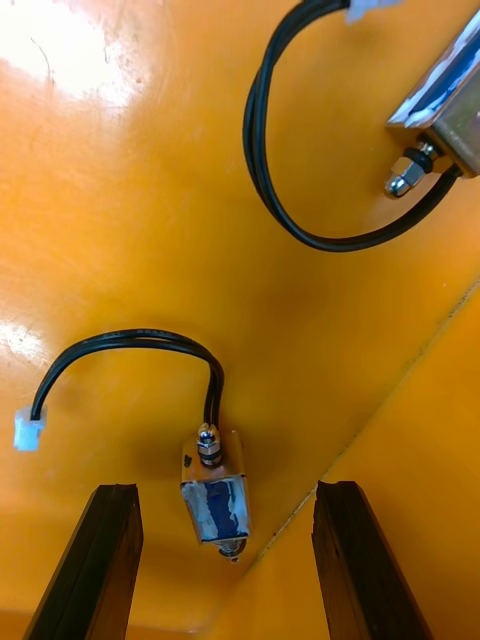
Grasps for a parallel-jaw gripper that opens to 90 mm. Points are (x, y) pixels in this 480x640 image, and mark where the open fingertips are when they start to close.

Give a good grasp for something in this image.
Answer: [[152, 502], [285, 477]]

